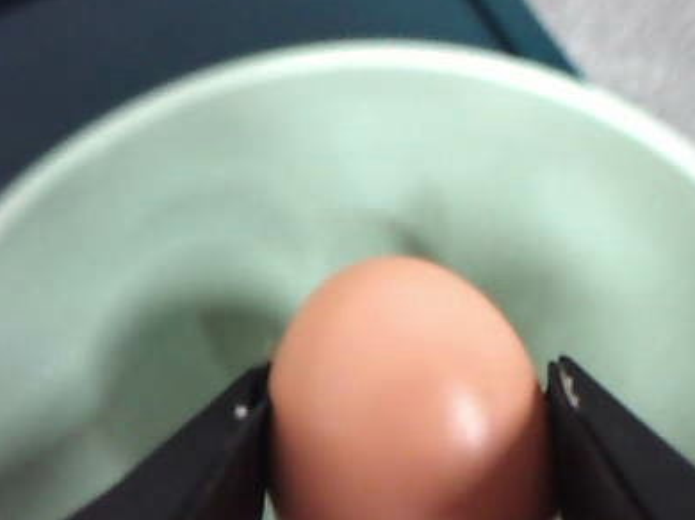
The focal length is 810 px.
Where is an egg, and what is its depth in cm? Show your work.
Pixel: (414, 478)
Edge pixels: (271, 438), (549, 438)
Apparent size = 549 − 271 = 278 px
Physical size ≈ 3.8 cm
Depth = focal length × physical size / apparent size = 810 × 3.8 / 278 = 11.1 cm
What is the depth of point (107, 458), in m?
0.140
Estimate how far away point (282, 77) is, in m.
0.124
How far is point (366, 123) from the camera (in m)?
0.136
